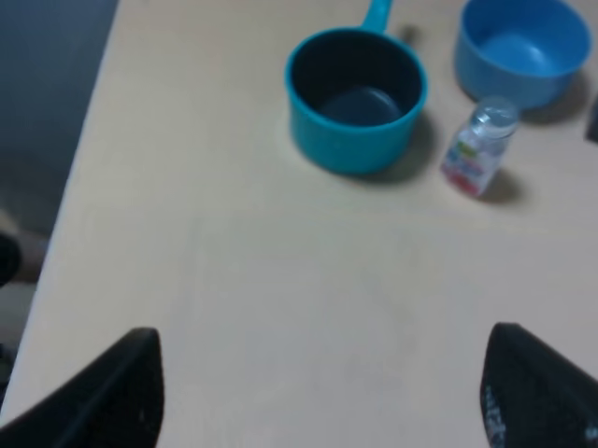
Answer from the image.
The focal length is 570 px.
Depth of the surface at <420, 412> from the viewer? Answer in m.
Approximately 0.348 metres.
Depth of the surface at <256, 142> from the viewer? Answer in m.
Approximately 0.453 metres.
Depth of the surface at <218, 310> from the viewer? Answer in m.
Approximately 0.377 metres.
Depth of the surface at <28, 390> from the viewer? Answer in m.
Approximately 0.344 metres.
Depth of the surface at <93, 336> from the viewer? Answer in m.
Approximately 0.363 metres.
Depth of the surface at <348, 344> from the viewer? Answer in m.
Approximately 0.369 metres.
